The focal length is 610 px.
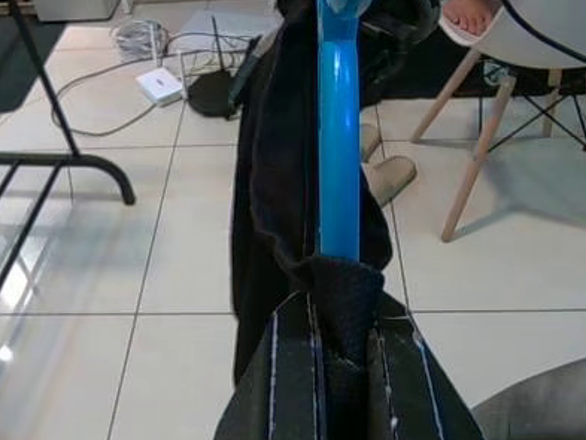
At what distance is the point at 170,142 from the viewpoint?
1.547 m

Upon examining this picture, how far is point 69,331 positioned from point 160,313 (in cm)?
17.5

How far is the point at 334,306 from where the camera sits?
0.087 meters

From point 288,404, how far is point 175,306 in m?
1.146

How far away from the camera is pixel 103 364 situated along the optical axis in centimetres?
109.5

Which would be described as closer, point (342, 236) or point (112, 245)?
point (342, 236)

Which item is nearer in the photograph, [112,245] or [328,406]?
[328,406]

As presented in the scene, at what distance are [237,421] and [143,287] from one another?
1191mm

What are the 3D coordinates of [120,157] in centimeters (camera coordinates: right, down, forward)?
(-43.5, -15.8, 150.8)

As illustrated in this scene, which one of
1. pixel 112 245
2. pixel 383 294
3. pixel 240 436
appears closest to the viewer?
pixel 240 436

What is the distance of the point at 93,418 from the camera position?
1.026m

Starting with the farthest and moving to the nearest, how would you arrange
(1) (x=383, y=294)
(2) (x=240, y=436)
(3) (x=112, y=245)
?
(3) (x=112, y=245) → (1) (x=383, y=294) → (2) (x=240, y=436)

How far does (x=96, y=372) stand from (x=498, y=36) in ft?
2.994

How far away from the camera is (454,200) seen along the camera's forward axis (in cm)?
138.0

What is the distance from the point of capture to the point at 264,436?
6.9 centimetres

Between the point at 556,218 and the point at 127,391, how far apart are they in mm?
962

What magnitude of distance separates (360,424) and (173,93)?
168.0 centimetres

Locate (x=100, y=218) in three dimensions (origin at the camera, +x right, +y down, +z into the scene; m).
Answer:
(-0.438, -0.004, 1.362)

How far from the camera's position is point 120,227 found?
1.339 metres

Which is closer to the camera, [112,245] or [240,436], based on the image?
[240,436]

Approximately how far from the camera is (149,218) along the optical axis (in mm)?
1360

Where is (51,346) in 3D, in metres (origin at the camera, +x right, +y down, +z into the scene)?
(-0.457, 0.239, 1.123)

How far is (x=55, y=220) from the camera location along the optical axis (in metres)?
1.361
